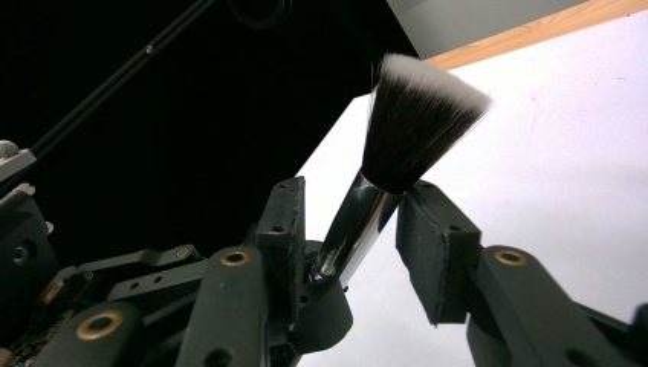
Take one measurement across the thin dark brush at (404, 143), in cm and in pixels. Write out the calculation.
Real size ≈ 3.1 cm
Edges: (382, 188), (441, 71)
Size in pixels = √((441 − 382)² + (188 − 71)²) = 131 px
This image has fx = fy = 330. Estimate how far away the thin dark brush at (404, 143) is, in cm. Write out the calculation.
Depth = focal length × real size / size in pixels = 330 × 3.1 / 131 = 7.8 cm
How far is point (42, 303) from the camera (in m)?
0.12
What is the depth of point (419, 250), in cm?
9.0
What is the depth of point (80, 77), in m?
0.96
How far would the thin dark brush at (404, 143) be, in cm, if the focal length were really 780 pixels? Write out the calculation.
Depth = focal length × real size / size in pixels = 780 × 3.1 / 131 = 18.5 cm
